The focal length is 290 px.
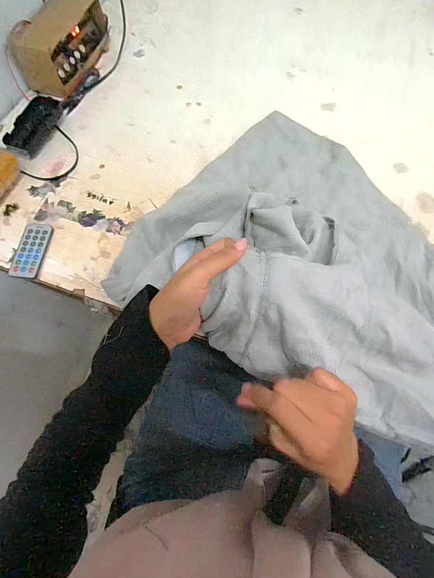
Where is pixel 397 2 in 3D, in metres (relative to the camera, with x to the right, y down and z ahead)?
(0.358, -0.569, 0.582)

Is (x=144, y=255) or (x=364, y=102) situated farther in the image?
(x=364, y=102)

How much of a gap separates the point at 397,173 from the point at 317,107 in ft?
0.595

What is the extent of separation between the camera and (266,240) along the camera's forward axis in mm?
328

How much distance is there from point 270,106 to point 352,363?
1.456 ft

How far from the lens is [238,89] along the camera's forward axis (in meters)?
0.520

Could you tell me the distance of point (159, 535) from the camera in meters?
0.208

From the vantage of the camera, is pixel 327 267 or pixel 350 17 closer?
pixel 327 267

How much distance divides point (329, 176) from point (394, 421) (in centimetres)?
33.6

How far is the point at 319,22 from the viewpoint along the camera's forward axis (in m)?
0.582

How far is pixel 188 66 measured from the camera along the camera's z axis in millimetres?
544

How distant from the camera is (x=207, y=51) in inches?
21.79

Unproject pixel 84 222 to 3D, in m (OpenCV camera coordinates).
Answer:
(-0.194, -0.098, 0.422)

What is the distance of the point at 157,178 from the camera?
0.449 m

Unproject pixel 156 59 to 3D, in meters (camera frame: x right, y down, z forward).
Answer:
(-0.115, -0.434, 0.550)

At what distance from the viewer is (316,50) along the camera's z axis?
1.820 ft

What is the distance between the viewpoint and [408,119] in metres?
0.492

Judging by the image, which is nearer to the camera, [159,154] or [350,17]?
[159,154]

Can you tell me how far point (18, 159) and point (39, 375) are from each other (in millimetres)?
579

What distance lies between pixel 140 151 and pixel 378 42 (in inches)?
19.90

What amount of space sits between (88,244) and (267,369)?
0.294 m

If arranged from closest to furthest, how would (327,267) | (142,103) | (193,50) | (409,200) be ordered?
1. (327,267)
2. (409,200)
3. (142,103)
4. (193,50)

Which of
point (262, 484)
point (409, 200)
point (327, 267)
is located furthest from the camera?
point (409, 200)
